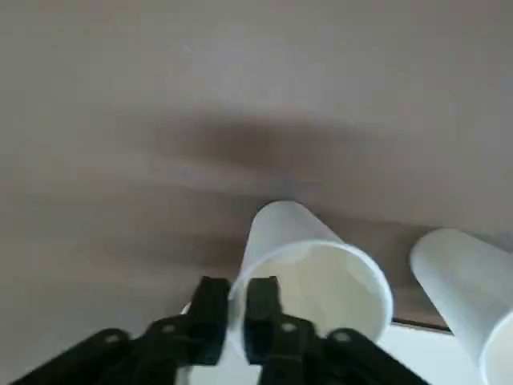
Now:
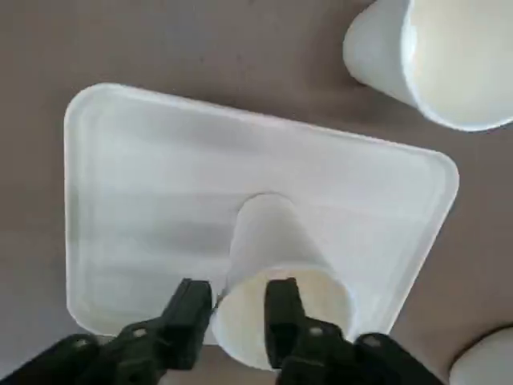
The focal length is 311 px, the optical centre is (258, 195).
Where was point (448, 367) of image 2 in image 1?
out of view
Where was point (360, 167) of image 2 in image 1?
[424, 351]
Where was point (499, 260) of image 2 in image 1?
out of view
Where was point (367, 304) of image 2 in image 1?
out of view
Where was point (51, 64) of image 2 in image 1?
[172, 276]
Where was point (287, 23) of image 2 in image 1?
[362, 246]
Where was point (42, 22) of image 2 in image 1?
[170, 250]
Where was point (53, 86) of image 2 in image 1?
[170, 290]
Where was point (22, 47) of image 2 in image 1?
[153, 266]
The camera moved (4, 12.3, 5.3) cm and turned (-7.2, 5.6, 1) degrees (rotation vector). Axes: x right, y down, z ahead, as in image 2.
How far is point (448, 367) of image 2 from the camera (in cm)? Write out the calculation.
In image 1: out of view, so can't triangulate
Depth by eye: about 35.5 cm
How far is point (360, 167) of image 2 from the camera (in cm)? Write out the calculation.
In image 1: (424, 351)
Lens distortion: small
Corrected for the turn = (424, 351) rotated by (7.2, -5.6, -1) degrees = (382, 297)
Disparity in y = 297 - 167 = 130 px
Pixels from centre = 297 - 195 = 102 px
Depth = (focal length * move down - pixels from centre * move ahead) / disparity = (311 * 12.3 - 102 * 5.3) / 130 = (3825.3 - 540.6) / 130 = 3284.7 / 130 = 25.3 cm
